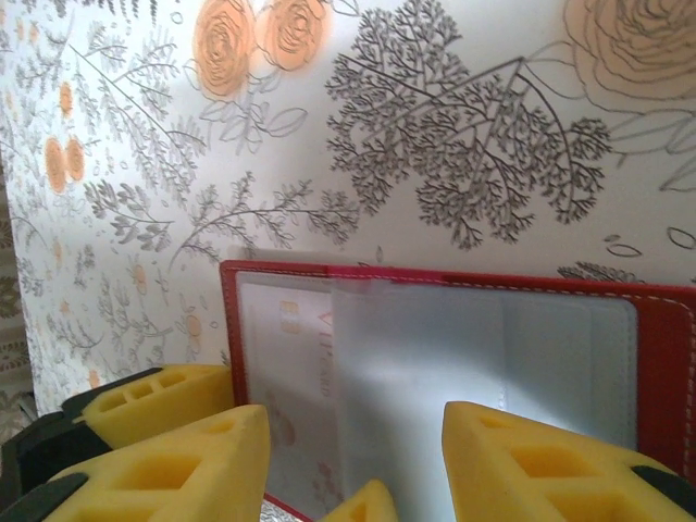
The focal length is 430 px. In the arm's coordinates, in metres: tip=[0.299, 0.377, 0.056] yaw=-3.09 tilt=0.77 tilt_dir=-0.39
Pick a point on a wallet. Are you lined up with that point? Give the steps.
Wallet: pixel (353, 356)
Going straight down, the gripper lands at: (435, 374)
Gap right in the image ≈ -0.030 m
Gap up in the image ≈ -0.001 m
Image right, in the arm's axes = (cos(yaw), sin(yaw)) = (cos(-3.09), sin(-3.09)) = (-0.999, -0.052)
Image up, in the arm's axes = (-sin(yaw), cos(yaw)) = (0.052, -0.999)
Move = gap right * image right + gap up * image up = -0.030 * (-0.999, -0.052) + (-0.001) * (0.052, -0.999) = (0.030, 0.003) m
New position = tip + move = (0.299, 0.377) + (0.030, 0.003) = (0.329, 0.380) m
Distance to move = sqrt(0.030^2 + 0.003^2) = 0.030 m
Lined up (within 0.02 m)? 0.030 >= 0.02, so no
